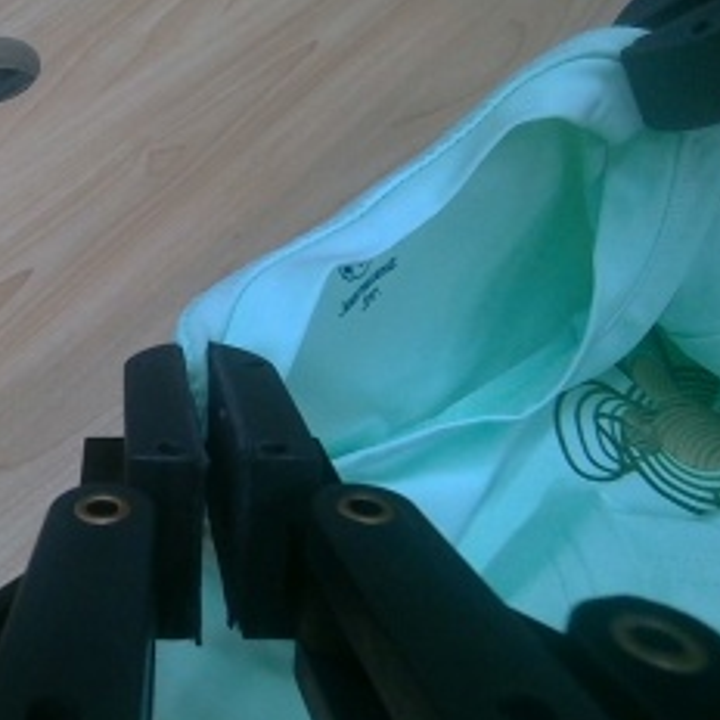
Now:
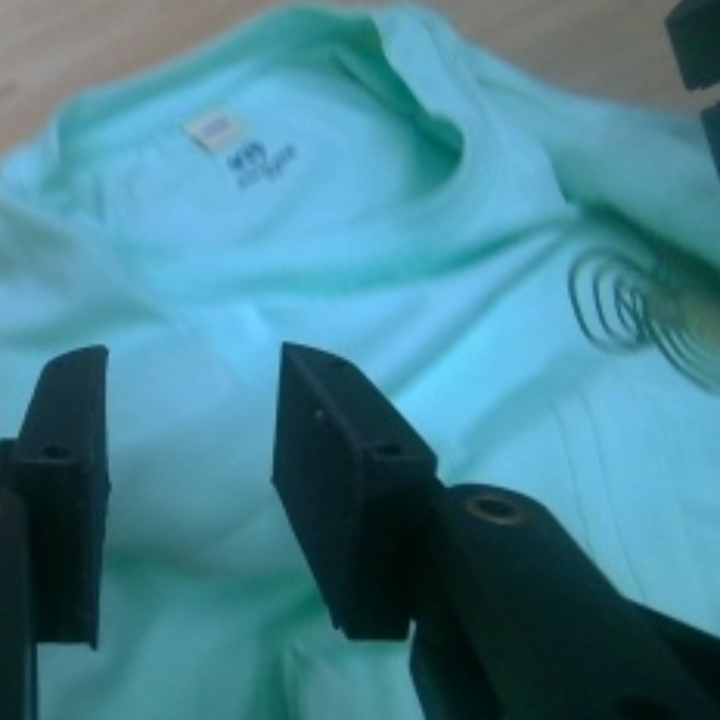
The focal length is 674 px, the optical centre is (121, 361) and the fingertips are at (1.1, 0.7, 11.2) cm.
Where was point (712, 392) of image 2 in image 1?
[691, 511]
